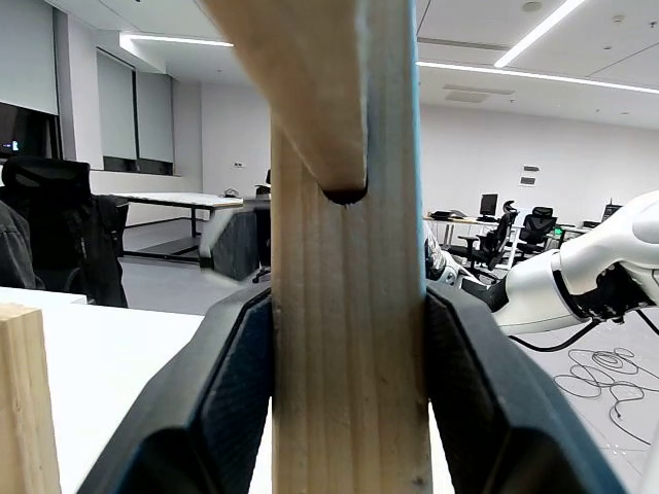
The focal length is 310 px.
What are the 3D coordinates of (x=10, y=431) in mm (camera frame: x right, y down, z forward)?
(-151, 76, 140)

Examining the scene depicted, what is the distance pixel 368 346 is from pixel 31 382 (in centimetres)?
17.5

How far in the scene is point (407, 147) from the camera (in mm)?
82

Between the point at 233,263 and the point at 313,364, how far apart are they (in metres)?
0.058

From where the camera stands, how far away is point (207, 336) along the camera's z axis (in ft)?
0.219

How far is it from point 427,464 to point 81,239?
1416 millimetres

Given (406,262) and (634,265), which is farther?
(634,265)

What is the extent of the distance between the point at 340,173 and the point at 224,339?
1.75 inches

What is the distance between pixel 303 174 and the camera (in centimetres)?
8.2

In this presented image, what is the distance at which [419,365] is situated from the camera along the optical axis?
81mm

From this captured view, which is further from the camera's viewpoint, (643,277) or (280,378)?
(643,277)

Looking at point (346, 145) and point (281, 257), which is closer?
point (346, 145)

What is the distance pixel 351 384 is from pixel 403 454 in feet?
0.072

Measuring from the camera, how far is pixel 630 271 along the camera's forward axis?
10.21 inches

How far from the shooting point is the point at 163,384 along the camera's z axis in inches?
2.22

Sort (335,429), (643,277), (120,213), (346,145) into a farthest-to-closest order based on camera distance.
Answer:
(120,213) > (643,277) > (335,429) > (346,145)

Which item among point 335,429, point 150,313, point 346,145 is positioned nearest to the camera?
point 346,145

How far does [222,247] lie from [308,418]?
6.3 centimetres

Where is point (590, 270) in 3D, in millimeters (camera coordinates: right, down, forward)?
(219, 3, 273)

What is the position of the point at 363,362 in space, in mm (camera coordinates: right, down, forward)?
(6, 25, 81)

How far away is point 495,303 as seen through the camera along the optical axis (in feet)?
1.096

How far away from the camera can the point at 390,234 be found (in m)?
0.082

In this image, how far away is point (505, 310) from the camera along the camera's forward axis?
327 mm
